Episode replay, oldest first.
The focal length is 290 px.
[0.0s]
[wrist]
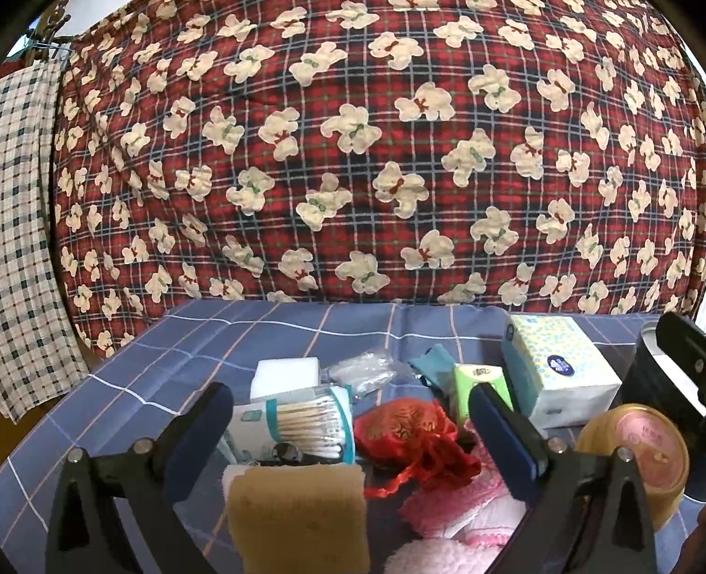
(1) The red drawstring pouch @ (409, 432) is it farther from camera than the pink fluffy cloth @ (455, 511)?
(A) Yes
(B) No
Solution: (A)
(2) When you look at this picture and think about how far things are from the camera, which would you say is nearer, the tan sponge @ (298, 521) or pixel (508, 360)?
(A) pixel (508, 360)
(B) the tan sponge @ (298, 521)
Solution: (B)
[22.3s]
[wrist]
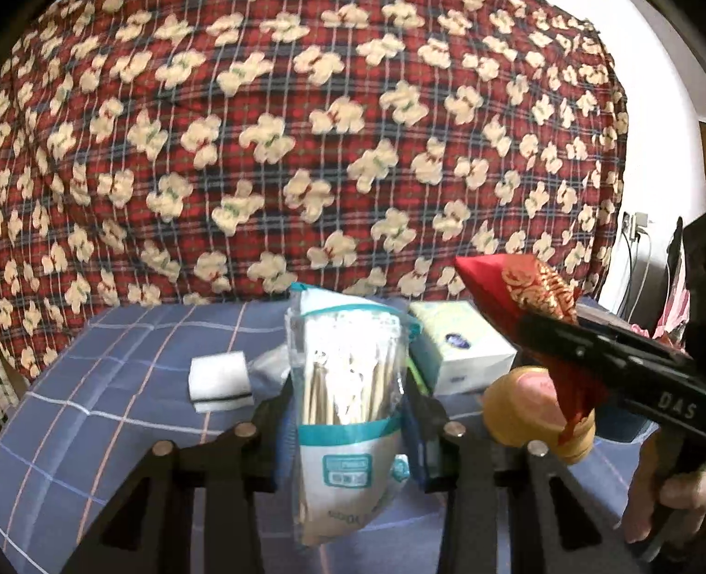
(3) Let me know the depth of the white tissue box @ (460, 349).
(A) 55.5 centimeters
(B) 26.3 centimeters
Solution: (B)
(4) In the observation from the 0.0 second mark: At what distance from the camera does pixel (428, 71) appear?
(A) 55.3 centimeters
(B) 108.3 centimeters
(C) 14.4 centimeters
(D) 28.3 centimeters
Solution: (D)
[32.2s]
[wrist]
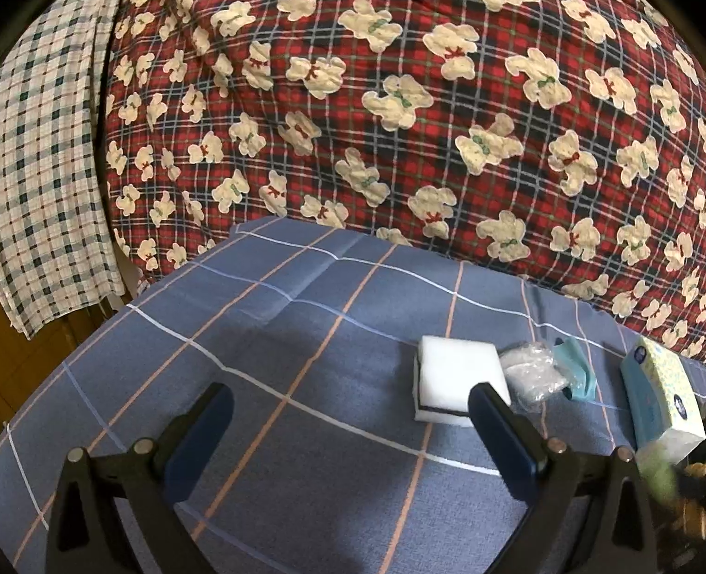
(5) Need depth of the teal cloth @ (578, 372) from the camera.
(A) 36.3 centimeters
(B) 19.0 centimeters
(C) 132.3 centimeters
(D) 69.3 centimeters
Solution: (B)
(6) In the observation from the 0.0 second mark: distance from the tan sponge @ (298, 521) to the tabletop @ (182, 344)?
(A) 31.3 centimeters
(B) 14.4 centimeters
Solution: (A)
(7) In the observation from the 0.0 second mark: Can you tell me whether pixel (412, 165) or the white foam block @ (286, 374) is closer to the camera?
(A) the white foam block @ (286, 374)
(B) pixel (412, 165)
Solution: (A)
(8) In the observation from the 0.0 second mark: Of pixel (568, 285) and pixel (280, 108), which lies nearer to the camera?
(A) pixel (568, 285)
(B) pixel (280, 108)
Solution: (B)
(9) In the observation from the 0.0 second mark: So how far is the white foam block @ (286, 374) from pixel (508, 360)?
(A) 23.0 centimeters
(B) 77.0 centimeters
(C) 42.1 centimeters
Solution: (A)
